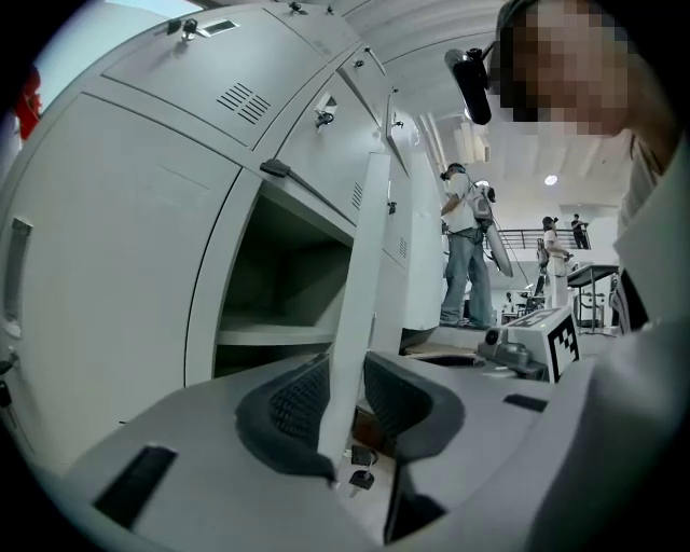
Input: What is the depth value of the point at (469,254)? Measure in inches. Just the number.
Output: 41.8
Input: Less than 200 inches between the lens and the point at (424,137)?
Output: Yes
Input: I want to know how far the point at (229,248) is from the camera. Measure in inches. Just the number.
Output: 6.2
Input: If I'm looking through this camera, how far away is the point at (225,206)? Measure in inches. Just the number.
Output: 5.9
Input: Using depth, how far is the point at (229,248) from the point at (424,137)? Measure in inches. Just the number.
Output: 191.4
